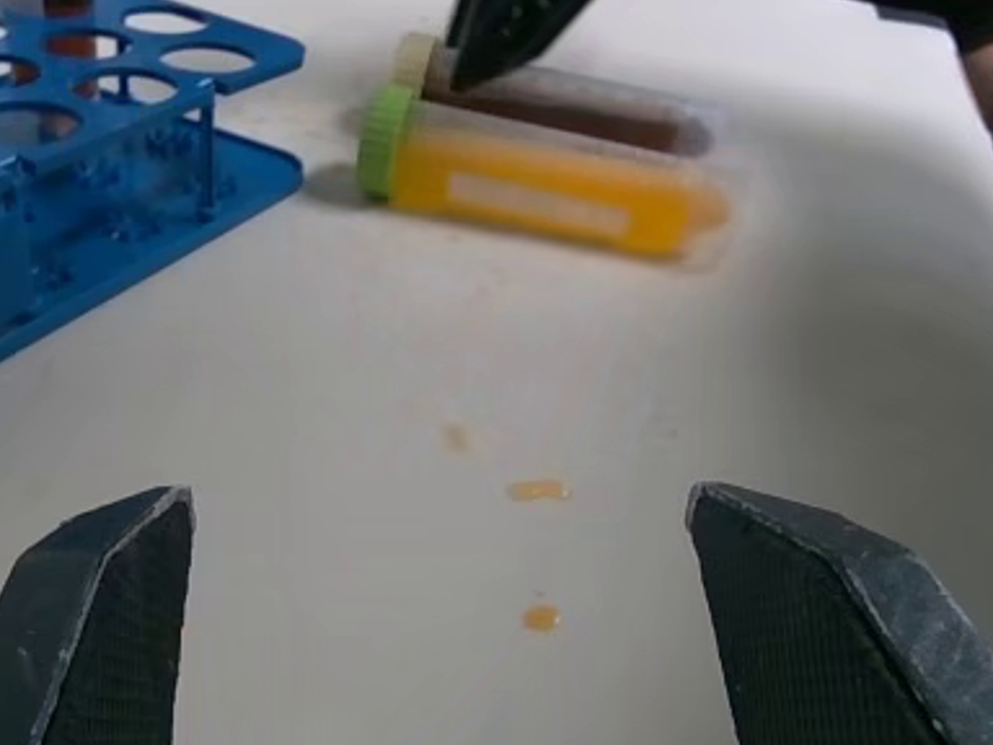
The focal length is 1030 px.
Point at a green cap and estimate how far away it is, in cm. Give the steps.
Position in the image: (389, 117)
Edge pixels: (367, 191), (397, 87)
Size in the image = sqrt((397 - 367)**2 + (191 - 87)**2) = 108 px
True size ~ 3.3 cm
Distance from the camera = focal length * true size / size in the image = 1030 * 3.3 / 108 = 31.5 cm
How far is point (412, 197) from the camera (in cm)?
32.0
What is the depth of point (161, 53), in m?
0.292
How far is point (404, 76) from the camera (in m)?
0.354
